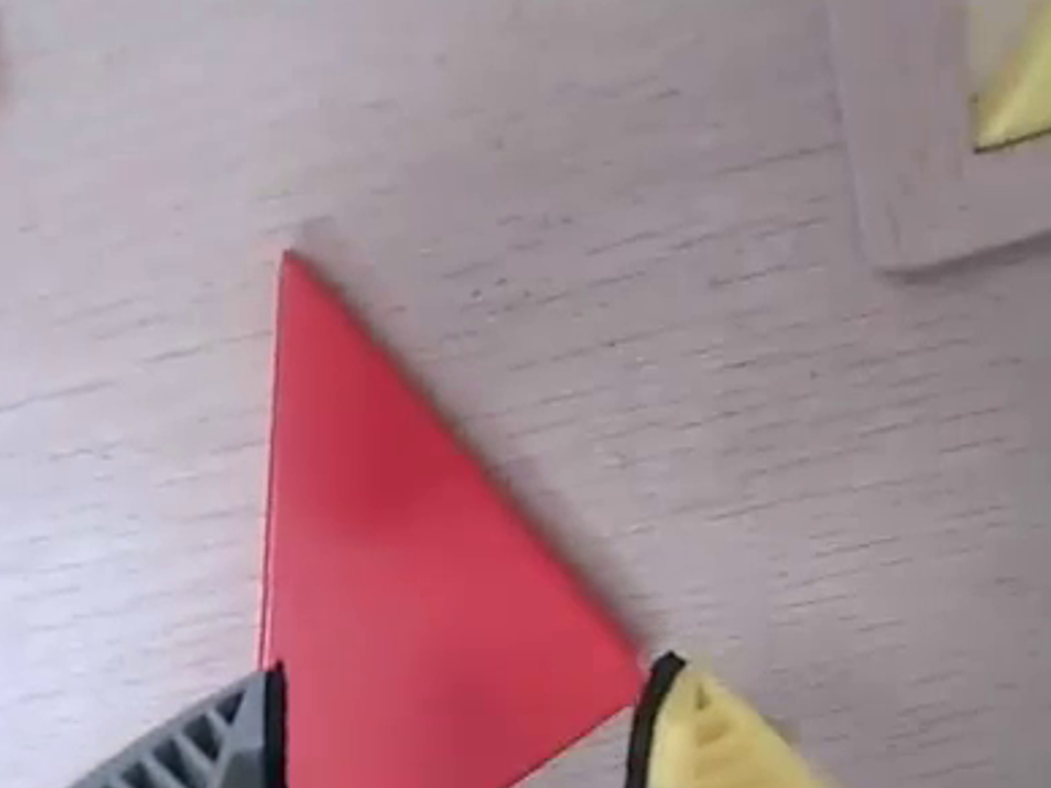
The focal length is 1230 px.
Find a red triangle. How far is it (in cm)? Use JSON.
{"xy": [445, 651], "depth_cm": 15.2}
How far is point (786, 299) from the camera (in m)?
0.141
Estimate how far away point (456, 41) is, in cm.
13.2
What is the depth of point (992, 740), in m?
0.160
